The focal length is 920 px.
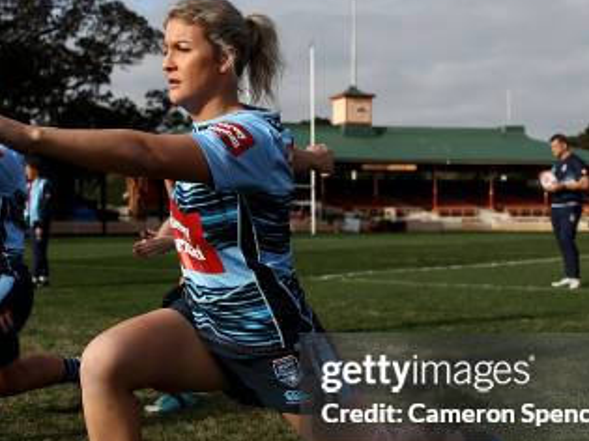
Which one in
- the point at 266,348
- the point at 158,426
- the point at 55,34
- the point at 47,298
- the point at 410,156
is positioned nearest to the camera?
the point at 266,348

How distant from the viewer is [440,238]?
39213mm

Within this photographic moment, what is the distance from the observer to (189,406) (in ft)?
19.7

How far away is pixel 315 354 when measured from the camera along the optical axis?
334 cm

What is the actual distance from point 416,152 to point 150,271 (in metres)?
49.1

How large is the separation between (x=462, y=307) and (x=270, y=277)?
8.82 meters

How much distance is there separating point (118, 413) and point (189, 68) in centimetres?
124

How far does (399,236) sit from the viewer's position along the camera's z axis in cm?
4132

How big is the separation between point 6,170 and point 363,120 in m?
65.3

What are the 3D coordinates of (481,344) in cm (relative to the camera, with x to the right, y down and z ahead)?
(172, 116, 873)

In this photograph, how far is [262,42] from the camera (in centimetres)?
347

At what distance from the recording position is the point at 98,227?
160 feet

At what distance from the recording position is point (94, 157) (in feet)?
8.34

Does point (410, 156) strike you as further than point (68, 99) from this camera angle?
Yes

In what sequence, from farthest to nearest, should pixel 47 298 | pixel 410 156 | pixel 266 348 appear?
pixel 410 156 → pixel 47 298 → pixel 266 348

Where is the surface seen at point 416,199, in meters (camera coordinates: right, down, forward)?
(8.60, -1.50, 67.24)

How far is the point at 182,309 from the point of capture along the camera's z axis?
135 inches

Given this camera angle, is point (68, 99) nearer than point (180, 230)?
No

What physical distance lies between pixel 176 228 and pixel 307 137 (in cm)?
6152

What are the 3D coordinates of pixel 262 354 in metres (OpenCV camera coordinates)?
(-0.11, 0.47, 3.23)

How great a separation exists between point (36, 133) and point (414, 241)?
32.3 metres

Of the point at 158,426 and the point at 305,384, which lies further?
the point at 158,426

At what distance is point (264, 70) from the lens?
3.50m
